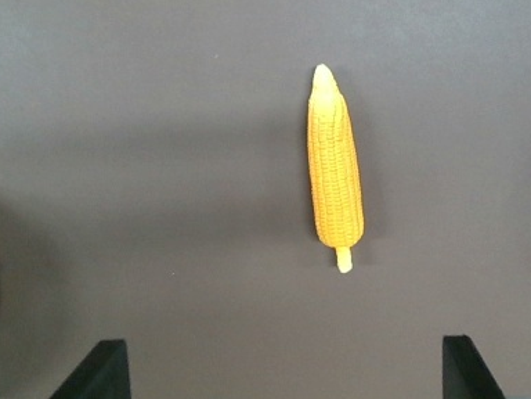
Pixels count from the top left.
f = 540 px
> how far is the corn in front of gripper along the direction its pointing
In centimeters, please. No need to be exact. Just the number.
35
> lateral offset of the corn from the gripper fingers (centimeters)? No need to be exact. Just the number. Use signs: + is right.
3
